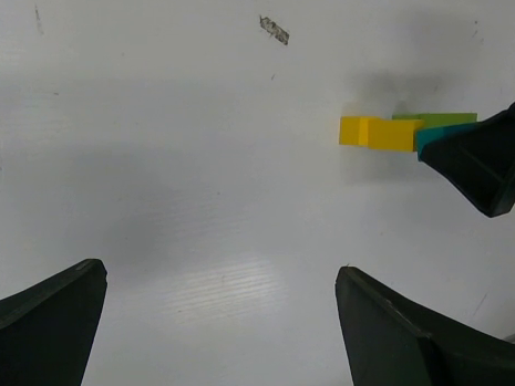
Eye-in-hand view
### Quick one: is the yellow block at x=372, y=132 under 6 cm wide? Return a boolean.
true

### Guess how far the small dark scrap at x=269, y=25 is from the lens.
34.3 cm

